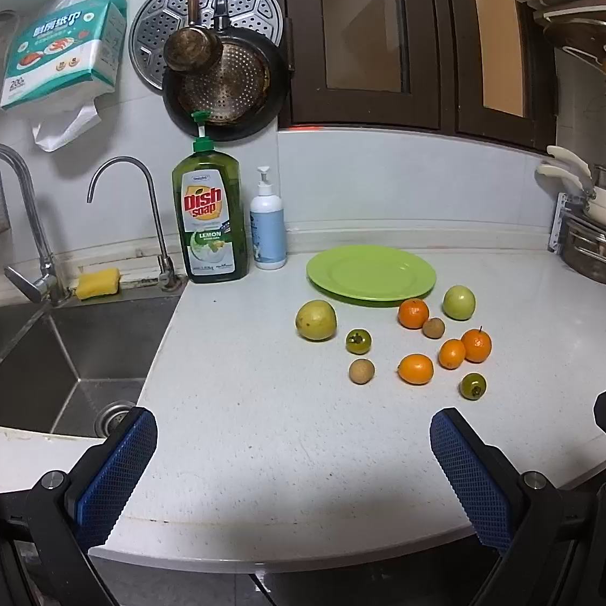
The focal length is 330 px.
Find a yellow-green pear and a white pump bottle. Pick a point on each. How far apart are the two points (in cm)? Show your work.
Yellow-green pear: pixel (315, 319), depth ≈ 38.9 cm
White pump bottle: pixel (268, 230), depth ≈ 56.2 cm
Offset across the image ≈ 16.7 cm
Depth offset = 56.2 - 38.9 = 17.3 cm
Total distance = √(offset across the image² + depth offset²) = √(16.7² + 17.3²) = 24.0 cm
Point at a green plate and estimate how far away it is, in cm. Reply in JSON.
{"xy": [370, 273], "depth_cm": 56.5}
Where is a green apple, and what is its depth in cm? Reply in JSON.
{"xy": [458, 301], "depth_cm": 42.1}
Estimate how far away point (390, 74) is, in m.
0.565
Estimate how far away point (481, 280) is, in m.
0.545
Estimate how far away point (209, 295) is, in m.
0.531
